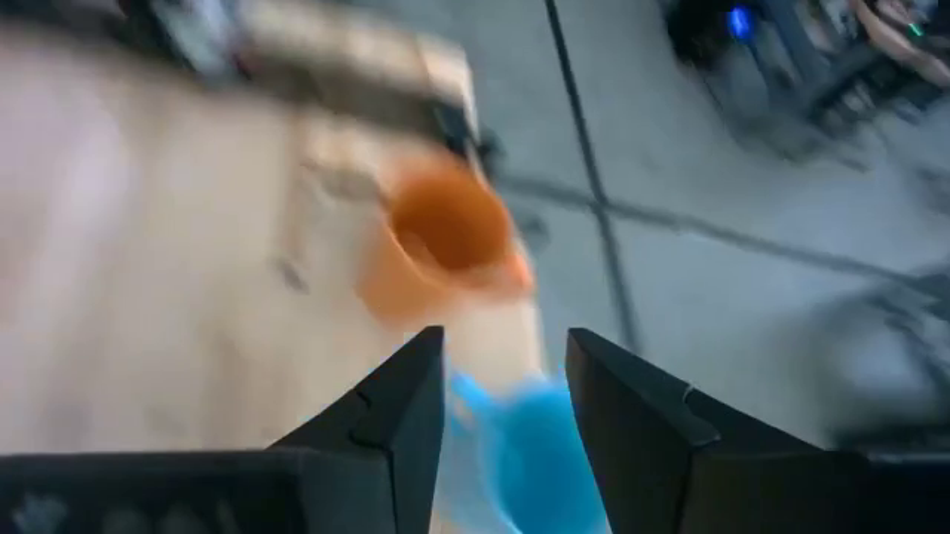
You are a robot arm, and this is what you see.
**Question:** Gripper needs to face the blue mug. What's the shift across and up/down? Answer in a sentence.
**Answer:** Aligning the claw with the blue mug in the tool frame takes 2.9 centimetres right and 15.4 centimetres down.

**Question:** What is the forward (approach-axis) distance from the jaw tips to the blue mug? Answer in a sentence.
**Answer:** Along the gripper's pointing direction, the blue mug lies ahead of the fingertips by 13.0 centimetres.

**Question:** What direction, left or right, puts the gripper in line with the orange cup? Answer in a sentence.
**Answer:** Compared with the jaws, the orange cup is off to the left.

